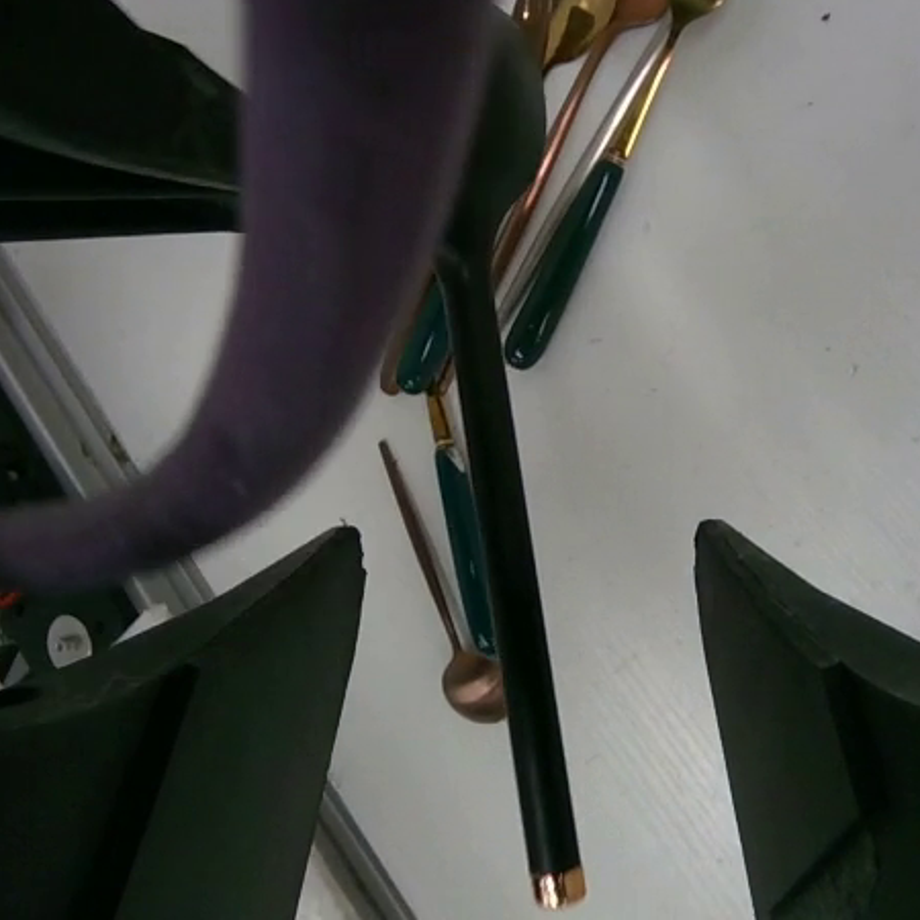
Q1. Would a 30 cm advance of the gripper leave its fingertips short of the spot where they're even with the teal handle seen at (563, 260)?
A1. no

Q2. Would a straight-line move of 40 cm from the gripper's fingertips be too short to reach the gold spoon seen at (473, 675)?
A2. no

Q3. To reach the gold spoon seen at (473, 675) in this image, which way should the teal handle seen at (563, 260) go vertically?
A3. down

